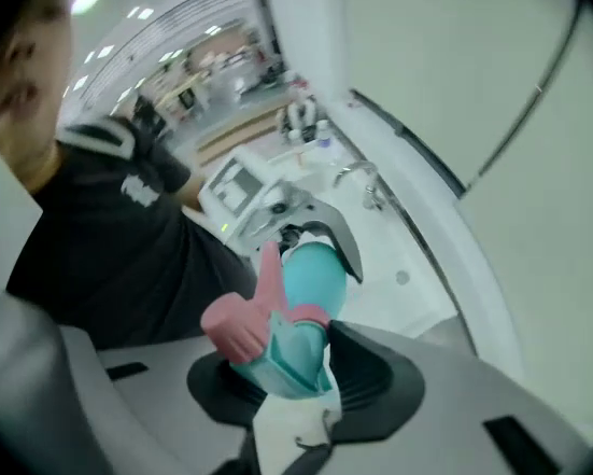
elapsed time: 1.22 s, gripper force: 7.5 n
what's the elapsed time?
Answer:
1.22 s
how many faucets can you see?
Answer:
just one
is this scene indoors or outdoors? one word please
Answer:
indoors
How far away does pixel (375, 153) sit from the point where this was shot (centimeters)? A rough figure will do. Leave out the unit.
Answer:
139
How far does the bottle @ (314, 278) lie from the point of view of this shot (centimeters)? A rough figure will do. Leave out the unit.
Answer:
14
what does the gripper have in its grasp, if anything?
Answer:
it's holding a teal and pink plastic object that looks like a spray bottle or toy.
